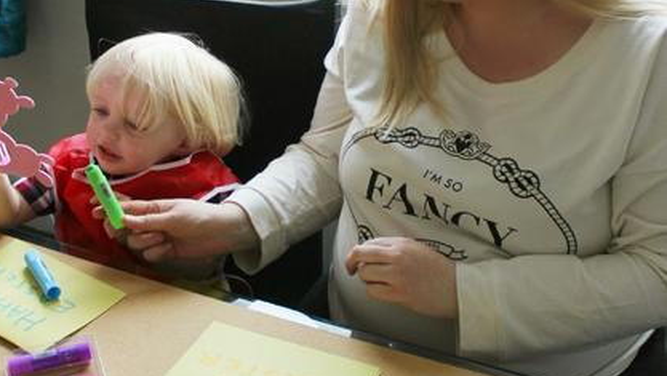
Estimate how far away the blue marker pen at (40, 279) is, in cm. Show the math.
Edge pixels: (25, 251), (56, 301)
Physical size parallel to the image plane ≈ 7.1 cm
Size in pixels = sqrt((56 - 25)^2 + (301 - 251)^2) = 59 px
Focal length ≈ 1020 px
Depth = focal length * physical size / size in pixels = 1020 * 7.1 / 59 = 122.7 cm
